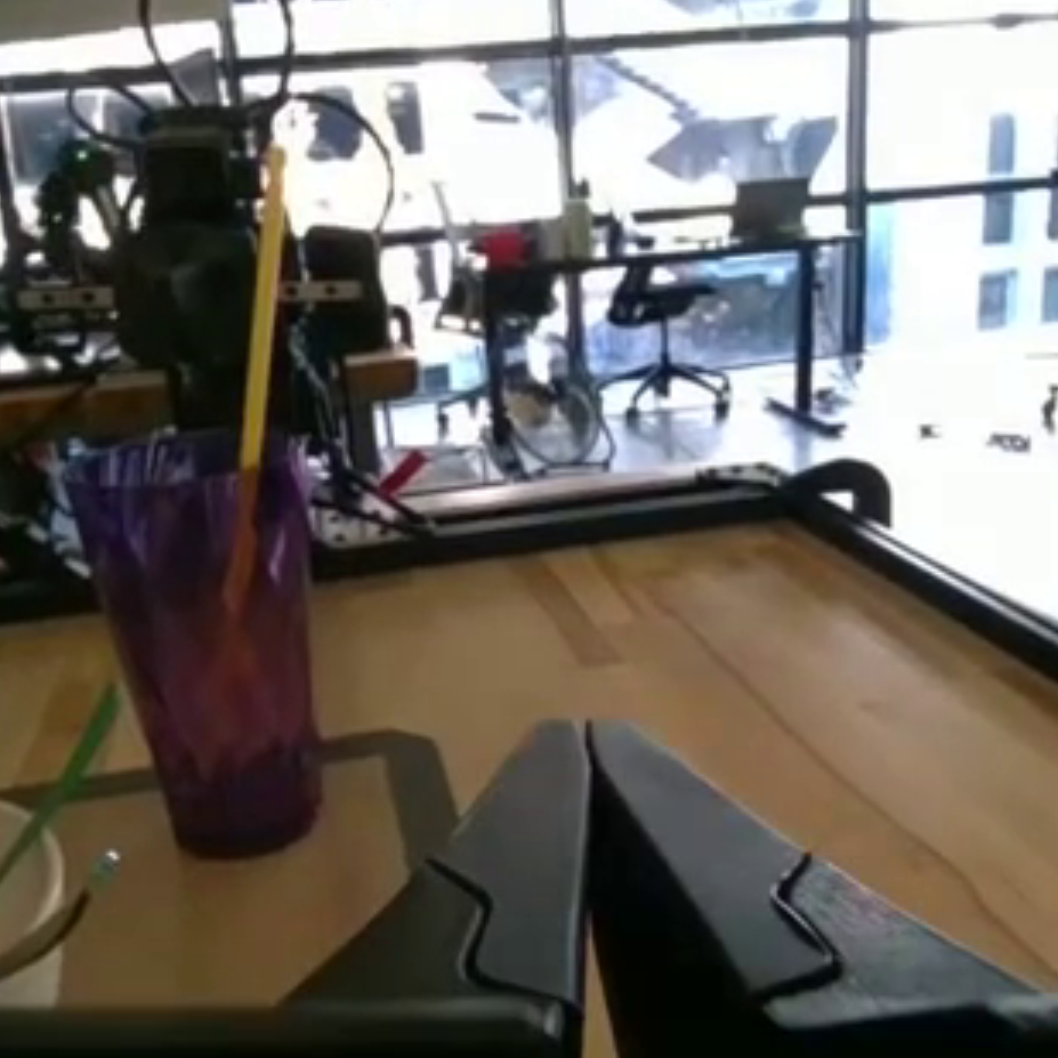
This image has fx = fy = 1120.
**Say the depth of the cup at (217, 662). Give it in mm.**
407 mm

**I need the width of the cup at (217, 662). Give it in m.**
0.069 m

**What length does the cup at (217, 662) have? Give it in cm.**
16.9 cm

